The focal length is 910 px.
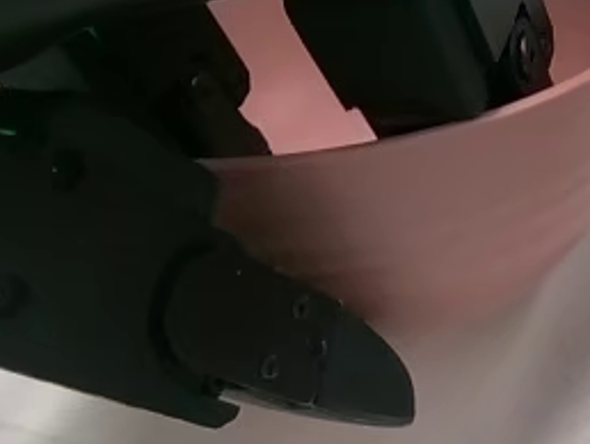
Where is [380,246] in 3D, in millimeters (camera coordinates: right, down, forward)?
(13, 4, 137)

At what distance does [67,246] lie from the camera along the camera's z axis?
9.4 centimetres

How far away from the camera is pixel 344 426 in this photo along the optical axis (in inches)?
7.12

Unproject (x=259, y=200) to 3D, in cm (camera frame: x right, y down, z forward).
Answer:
(-0.5, -0.3, 13.1)

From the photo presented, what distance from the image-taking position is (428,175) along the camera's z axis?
12.7cm

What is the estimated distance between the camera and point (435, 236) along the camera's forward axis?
137 millimetres

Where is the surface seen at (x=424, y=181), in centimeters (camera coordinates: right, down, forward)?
(1.8, -0.6, 12.8)

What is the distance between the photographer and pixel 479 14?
12.1 centimetres

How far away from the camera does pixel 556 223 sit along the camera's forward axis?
0.486 ft

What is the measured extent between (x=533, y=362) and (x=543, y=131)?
0.069 meters

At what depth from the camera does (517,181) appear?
0.443 ft

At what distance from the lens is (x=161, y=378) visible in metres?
0.103

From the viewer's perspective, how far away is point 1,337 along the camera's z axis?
0.090 meters
